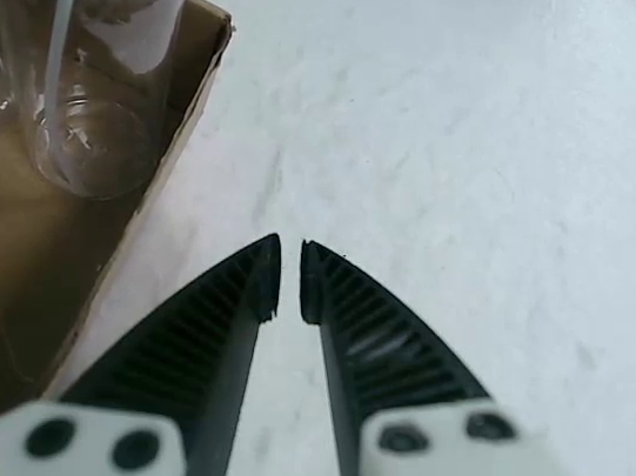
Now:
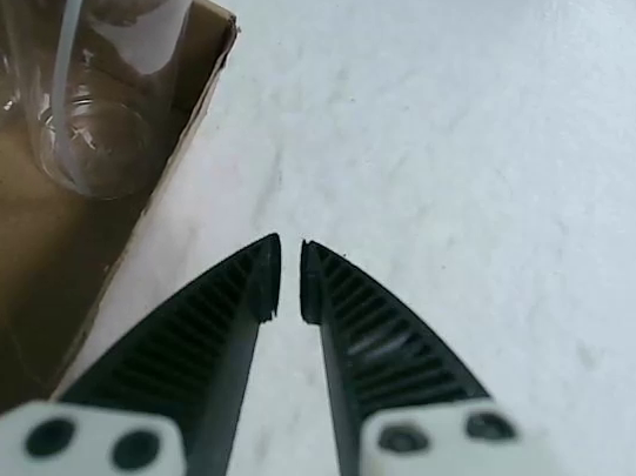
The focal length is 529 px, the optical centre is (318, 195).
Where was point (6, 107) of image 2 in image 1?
[1, 107]
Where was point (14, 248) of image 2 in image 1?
[11, 248]
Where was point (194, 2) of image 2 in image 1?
[187, 1]
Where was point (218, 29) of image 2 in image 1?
[212, 28]
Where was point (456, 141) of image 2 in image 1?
[456, 142]
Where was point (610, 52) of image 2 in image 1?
[610, 53]
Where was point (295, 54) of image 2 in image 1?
[294, 54]
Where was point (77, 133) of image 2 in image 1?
[72, 133]
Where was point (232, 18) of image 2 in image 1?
[227, 17]
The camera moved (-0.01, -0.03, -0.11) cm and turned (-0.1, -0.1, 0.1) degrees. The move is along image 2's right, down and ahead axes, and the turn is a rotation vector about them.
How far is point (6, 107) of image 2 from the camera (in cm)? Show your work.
Same point in image 1: (1, 107)
Lens distortion: small
Without the rotation = (1, 107) rotated by (0.1, 0.1, -0.1) degrees = (2, 107)
Disparity in x = 2 - 6 = -4 px, too small to triangulate
Depth by eye ≈ 18.4 cm
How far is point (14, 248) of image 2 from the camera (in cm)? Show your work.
Same point in image 1: (11, 248)
Lens distortion: small
Without the rotation = (11, 248) rotated by (0.1, 0.1, -0.1) degrees = (12, 248)
Disparity in x = 12 - 14 = -2 px, too small to triangulate
Depth by eye ≈ 16.5 cm
